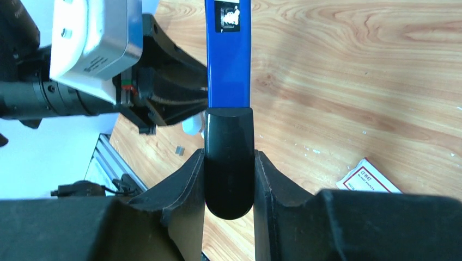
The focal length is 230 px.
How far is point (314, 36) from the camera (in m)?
0.297
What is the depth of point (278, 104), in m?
0.314
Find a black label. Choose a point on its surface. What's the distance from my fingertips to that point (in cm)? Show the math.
Where the fingertips would meet: pixel (227, 156), depth ≈ 14.9 cm
Black label: pixel (226, 10), depth ≈ 12.4 cm
Forward = object depth - fingertip depth = 12.4 - 14.9 = -2.5 cm
Right of the fingertips ≈ 0.0 cm
Down from the fingertips ≈ -8.1 cm
Straight-line distance = √(forward² + right² + down²) = √((-2.5)² + 0.0² + (-8.1)²) = 8.5 cm
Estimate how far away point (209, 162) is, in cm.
12.5
